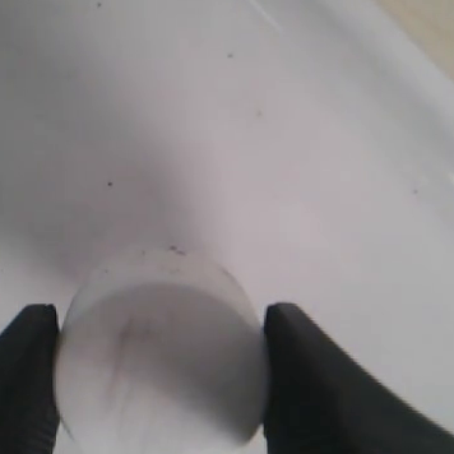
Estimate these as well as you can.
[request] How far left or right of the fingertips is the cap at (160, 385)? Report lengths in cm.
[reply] 0.1 left
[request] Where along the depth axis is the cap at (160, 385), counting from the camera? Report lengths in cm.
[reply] 9.6
